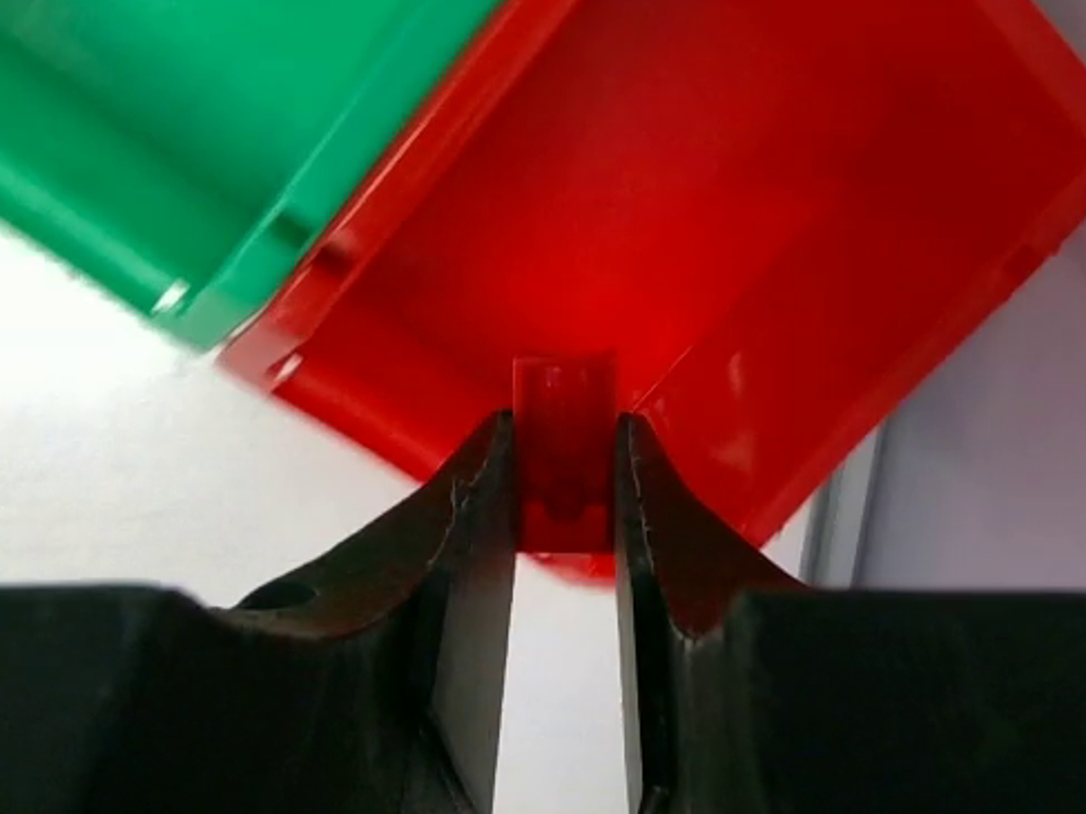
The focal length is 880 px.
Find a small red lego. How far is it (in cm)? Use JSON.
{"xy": [565, 429], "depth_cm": 13.9}
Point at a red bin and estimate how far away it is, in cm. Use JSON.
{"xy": [759, 172], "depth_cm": 24.7}
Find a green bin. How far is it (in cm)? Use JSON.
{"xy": [204, 39], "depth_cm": 21.6}
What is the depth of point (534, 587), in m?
0.295
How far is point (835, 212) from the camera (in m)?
0.246
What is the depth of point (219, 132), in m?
0.225
